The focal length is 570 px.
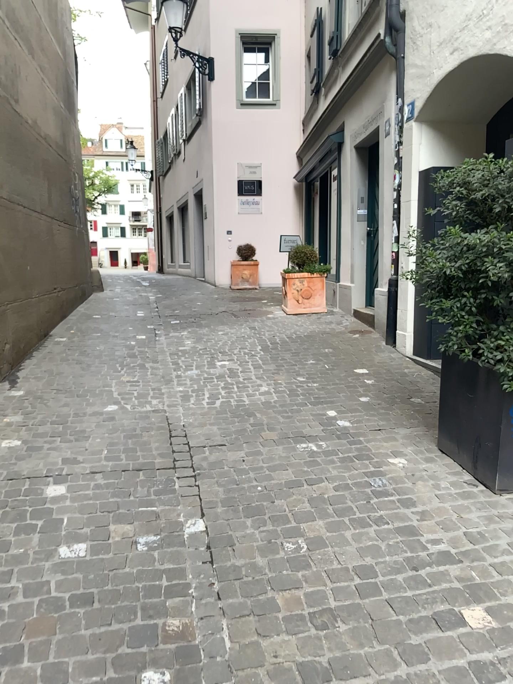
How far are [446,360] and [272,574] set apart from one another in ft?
4.86

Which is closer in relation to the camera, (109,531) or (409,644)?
(409,644)

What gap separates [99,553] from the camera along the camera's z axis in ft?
7.62

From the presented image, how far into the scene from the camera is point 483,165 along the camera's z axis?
2697mm

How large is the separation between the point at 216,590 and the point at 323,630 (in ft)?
1.41

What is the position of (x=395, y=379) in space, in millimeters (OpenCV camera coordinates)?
(1137, 365, 4621)

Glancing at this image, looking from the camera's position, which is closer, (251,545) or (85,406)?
(251,545)

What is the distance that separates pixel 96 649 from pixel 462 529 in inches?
60.7

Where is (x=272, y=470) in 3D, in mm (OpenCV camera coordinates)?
(93, 733, 3074)

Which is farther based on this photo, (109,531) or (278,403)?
(278,403)

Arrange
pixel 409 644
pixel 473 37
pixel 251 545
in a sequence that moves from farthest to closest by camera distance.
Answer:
pixel 473 37, pixel 251 545, pixel 409 644

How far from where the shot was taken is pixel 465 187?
9.53ft

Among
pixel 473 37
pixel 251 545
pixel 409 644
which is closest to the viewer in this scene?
pixel 409 644

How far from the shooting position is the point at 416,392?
4277 mm

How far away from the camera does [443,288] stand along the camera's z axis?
3.02 meters

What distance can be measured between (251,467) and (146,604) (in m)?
1.15

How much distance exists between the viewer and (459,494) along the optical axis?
2732 millimetres

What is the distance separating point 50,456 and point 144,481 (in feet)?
2.02

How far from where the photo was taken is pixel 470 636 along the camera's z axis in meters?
1.87

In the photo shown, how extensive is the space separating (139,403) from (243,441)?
1013 millimetres

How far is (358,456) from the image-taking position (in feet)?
10.5

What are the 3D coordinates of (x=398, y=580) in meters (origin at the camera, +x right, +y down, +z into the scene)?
(0.54, 0.93, 2.15)

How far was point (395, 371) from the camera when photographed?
4855 millimetres
